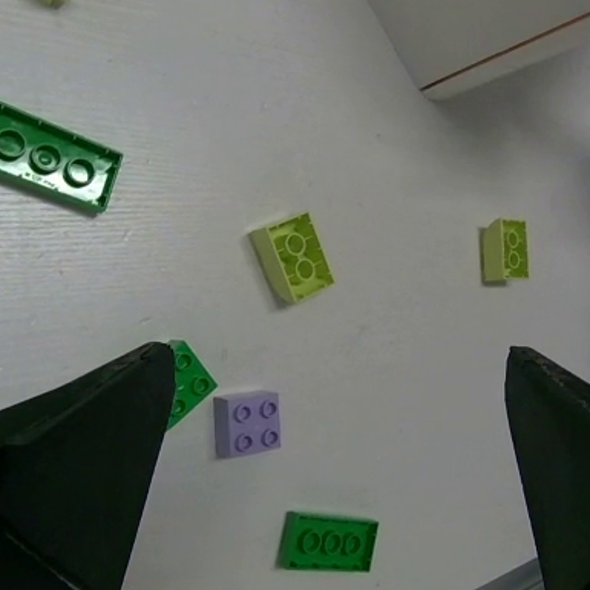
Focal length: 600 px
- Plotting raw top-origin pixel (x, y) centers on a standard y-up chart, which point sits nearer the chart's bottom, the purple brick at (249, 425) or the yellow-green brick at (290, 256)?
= the yellow-green brick
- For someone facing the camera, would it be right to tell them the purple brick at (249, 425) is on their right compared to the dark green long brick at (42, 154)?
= no
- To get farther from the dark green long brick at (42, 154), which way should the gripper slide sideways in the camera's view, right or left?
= right
